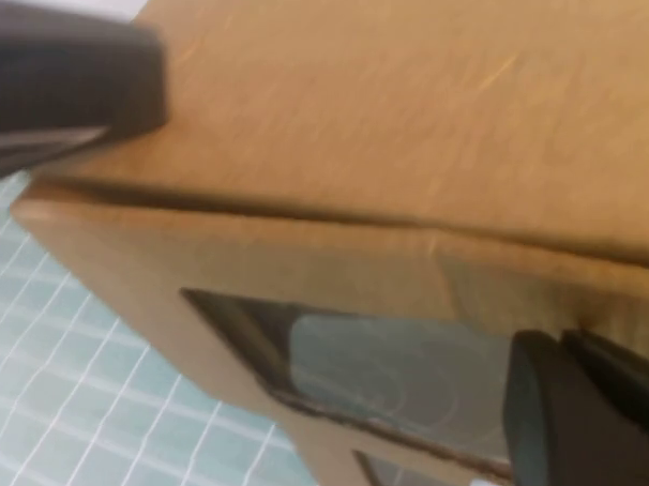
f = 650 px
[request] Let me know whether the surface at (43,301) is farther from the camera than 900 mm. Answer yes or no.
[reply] No.
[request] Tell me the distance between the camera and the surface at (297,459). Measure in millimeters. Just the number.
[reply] 426
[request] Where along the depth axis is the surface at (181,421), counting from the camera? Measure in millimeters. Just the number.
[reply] 473
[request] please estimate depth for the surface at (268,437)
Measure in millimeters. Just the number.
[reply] 442
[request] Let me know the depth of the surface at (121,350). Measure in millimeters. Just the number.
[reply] 539
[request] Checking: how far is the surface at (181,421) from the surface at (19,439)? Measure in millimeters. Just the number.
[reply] 151
